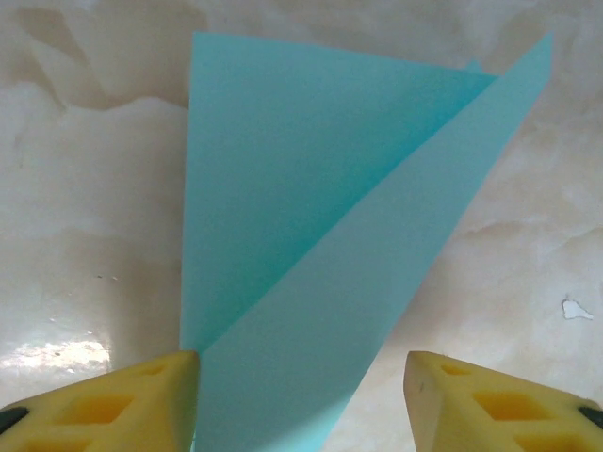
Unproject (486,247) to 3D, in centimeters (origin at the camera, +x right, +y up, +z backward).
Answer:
(5.9, -0.5, -11.7)

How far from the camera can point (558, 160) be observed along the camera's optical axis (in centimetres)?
11.7

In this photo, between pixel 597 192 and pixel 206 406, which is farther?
pixel 597 192

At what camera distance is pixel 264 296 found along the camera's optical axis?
3.65 inches

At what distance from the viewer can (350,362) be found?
9.5cm

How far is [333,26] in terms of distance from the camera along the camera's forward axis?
9.3cm

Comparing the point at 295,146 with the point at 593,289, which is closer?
the point at 295,146

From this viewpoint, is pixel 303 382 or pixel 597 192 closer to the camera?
pixel 303 382

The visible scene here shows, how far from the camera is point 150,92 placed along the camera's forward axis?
8.6cm

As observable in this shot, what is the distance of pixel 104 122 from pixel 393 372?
10.8cm

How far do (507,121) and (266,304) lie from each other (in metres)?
0.077

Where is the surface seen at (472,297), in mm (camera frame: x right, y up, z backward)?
(55, -22, -120)

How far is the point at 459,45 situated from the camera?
0.335 feet

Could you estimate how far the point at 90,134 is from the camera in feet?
0.280

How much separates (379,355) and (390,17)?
97 mm

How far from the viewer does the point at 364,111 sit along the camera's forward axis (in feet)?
0.309

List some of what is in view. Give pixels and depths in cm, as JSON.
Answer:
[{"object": "paper", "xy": [312, 217], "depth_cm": 9.5}, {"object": "small white fleck", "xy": [578, 309], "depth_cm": 13.2}]

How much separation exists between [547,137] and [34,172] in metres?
0.143
